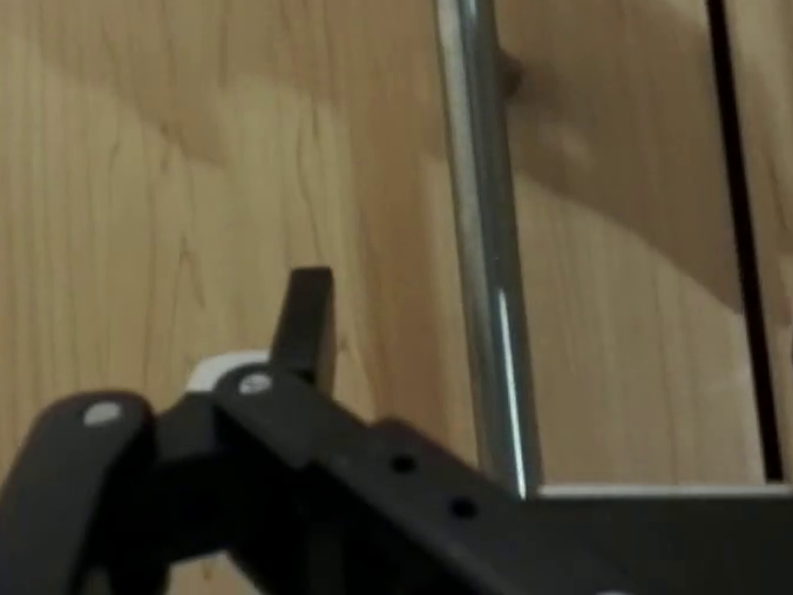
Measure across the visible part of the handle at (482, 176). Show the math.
Actual size ≈ 1.1 cm
Endpoints: (451, 179), (511, 174)
Size in the image = sqrt((511 - 451)^2 + (179 - 174)^2) = 60 px
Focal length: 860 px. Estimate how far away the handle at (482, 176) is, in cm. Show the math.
Depth = focal length * actual size / size in the image = 860 * 1.1 / 60 = 15.8 cm
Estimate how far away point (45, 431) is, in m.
0.103
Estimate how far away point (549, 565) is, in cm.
7.4
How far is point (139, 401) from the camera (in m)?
0.110
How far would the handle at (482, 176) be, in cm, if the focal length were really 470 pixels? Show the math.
Depth = focal length * actual size / size in the image = 470 * 1.1 / 60 = 8.6 cm
